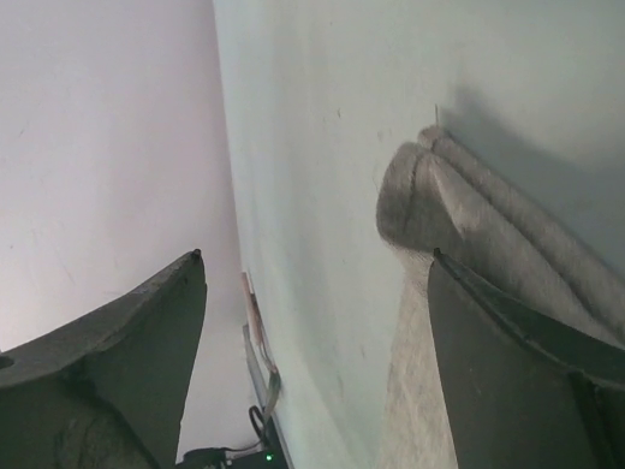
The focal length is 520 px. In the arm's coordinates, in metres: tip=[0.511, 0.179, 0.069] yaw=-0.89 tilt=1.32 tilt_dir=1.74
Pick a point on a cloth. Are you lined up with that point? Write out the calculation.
Cloth: at (453, 208)
Where the gripper would land if lowered straight down: (444, 240)
Offset right in the picture ≈ 0.007 m
Offset up in the picture ≈ 0.014 m
Picture right, in the arm's axes = (cos(yaw), sin(yaw)) = (cos(-0.89), sin(-0.89)) = (0.629, -0.777)
Picture up, in the arm's axes = (-sin(yaw), cos(yaw)) = (0.777, 0.629)
Move = offset right · picture right + offset up · picture up = 0.007 · (0.629, -0.777) + 0.014 · (0.777, 0.629) = (0.015, 0.003) m
New position = tip + move = (0.511, 0.179) + (0.015, 0.003) = (0.526, 0.182) m
Length of the move = √(0.015² + 0.003²) = 0.015 m
Lined up (within 0.02 m)? 0.015 < 0.02, so yes
